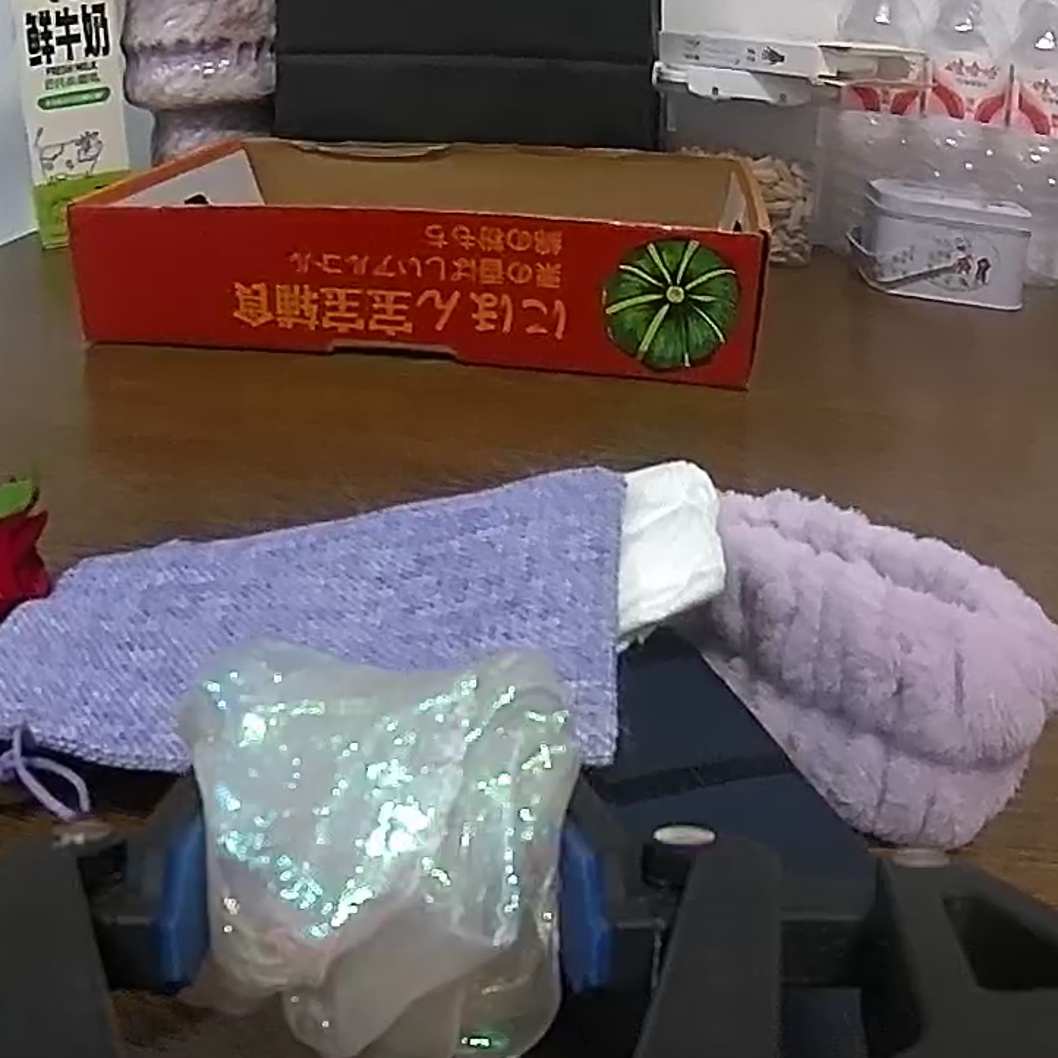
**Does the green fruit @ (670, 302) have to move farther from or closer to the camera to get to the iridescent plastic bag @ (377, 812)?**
closer

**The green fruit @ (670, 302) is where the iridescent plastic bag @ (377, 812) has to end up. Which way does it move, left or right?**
right

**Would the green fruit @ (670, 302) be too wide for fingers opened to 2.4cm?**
yes

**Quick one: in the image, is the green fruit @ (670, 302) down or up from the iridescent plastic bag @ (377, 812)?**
up

